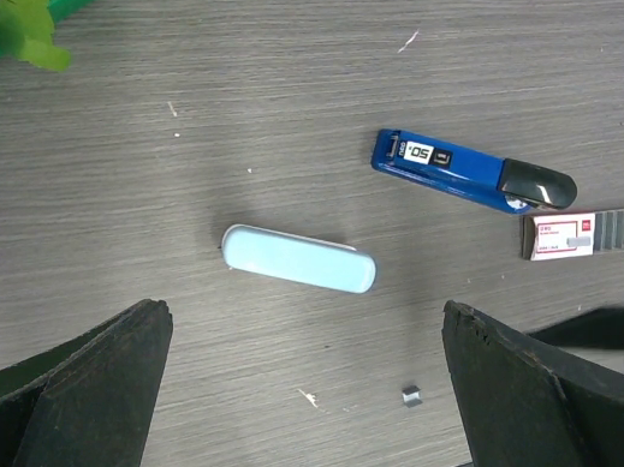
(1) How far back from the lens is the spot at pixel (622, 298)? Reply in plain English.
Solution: Depth: 45.5cm.
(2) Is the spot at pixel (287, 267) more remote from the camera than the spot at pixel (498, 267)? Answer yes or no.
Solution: No
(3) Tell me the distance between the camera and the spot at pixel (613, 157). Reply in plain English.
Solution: Estimated at 43.3cm.
